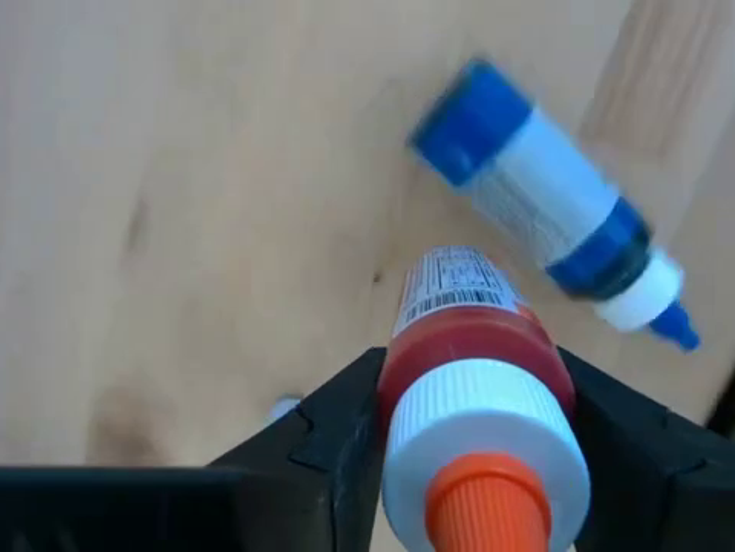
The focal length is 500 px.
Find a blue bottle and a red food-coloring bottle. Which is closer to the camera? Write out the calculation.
Blue bottle: pixel (552, 207), depth ≈ 14.1 cm
Red food-coloring bottle: pixel (467, 402), depth ≈ 6.4 cm
Compare the depths: 6.4 < 14.1
Closer to the camera: red food-coloring bottle
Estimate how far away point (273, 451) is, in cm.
6.2
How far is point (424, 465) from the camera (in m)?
0.064
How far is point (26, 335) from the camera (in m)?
0.186
